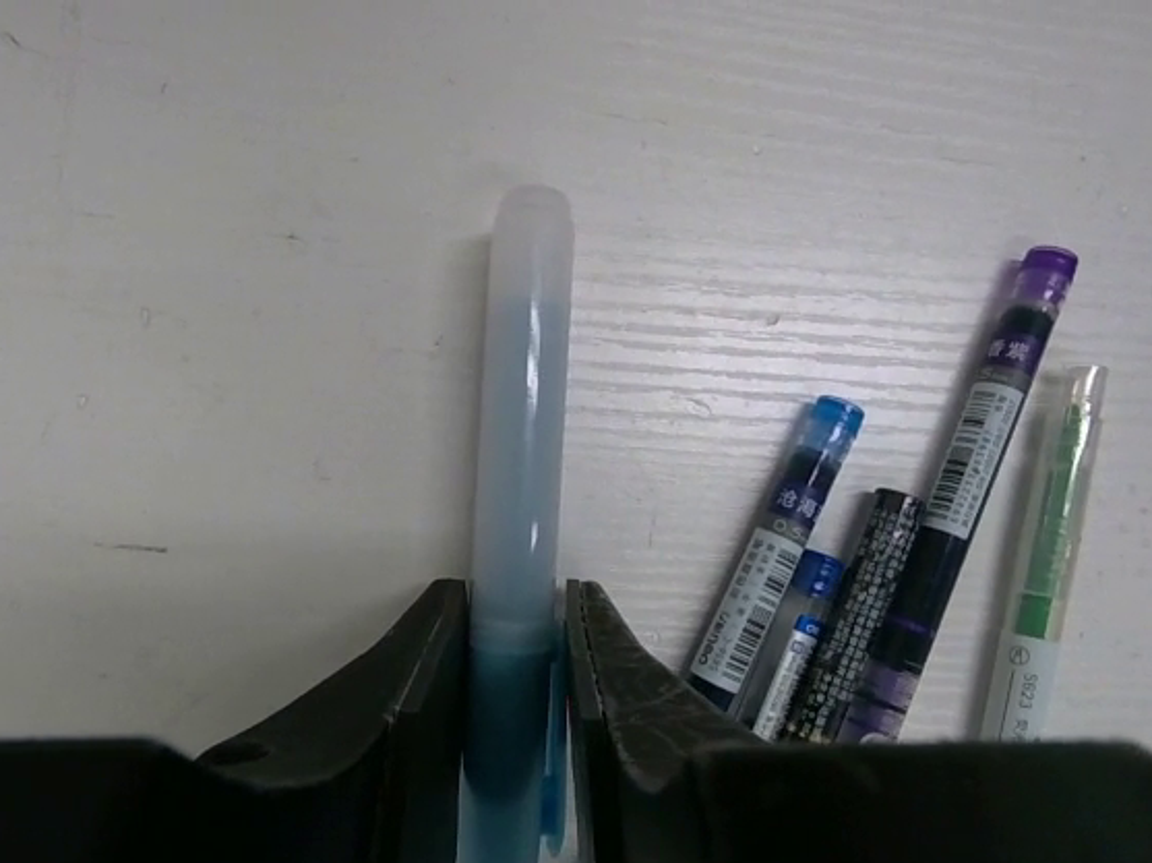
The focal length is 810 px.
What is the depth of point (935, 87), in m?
0.16
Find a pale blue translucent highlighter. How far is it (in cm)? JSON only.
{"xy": [528, 319], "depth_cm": 13.5}
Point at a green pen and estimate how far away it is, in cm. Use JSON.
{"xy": [1062, 485], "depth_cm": 15.1}
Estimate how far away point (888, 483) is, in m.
0.15
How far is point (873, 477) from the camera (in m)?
0.15
